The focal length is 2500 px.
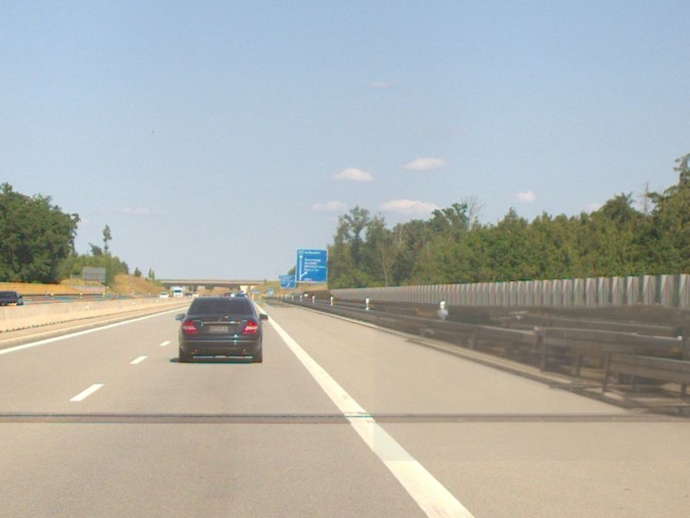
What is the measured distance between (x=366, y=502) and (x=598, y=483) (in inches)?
103

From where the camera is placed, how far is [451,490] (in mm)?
19003

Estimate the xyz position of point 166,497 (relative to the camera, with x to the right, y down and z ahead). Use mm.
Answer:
(-1305, 1732, 18252)

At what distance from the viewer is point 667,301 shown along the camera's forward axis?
47153 millimetres

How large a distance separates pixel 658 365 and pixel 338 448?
17139 mm

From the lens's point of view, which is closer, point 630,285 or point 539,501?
point 539,501

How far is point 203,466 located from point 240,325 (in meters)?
28.9

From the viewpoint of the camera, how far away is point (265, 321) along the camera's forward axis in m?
50.2

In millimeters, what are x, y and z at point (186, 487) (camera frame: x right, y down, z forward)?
(-1207, 1731, 19031)

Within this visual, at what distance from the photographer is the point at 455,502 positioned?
17822 mm

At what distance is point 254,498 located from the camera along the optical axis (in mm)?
18198

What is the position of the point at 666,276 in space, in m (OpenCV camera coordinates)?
(6.04, 0.32, 47.20)

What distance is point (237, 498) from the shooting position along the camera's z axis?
59.6 feet

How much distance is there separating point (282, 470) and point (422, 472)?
116cm

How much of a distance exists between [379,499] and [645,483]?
2487 millimetres

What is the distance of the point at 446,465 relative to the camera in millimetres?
21359

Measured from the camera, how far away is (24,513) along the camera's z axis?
16.8m

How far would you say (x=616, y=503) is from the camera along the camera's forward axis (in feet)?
58.6

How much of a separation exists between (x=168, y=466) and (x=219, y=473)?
1.00 meters
